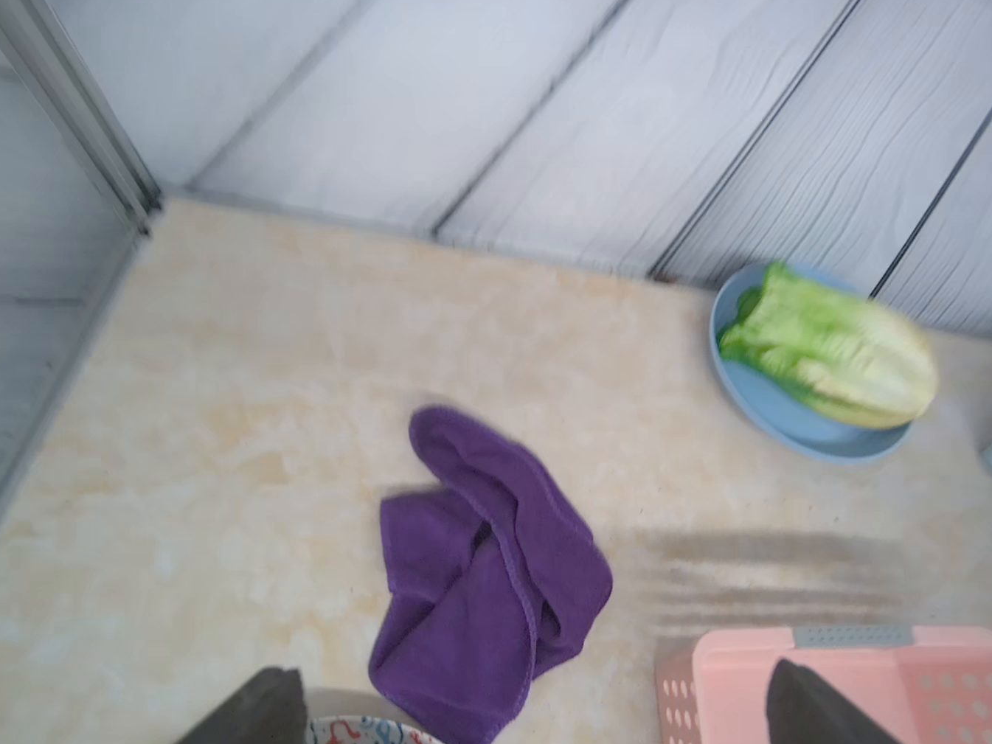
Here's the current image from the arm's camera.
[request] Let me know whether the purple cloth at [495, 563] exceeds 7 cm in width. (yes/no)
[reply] Yes.
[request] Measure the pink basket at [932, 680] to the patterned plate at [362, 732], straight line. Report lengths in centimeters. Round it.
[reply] Straight line: 37 cm.
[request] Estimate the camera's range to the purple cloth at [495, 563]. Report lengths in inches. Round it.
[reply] Maybe 13 in.
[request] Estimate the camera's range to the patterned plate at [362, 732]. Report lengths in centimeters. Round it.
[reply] That's 29 cm.
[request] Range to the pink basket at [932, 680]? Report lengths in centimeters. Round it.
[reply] Its depth is about 33 cm.
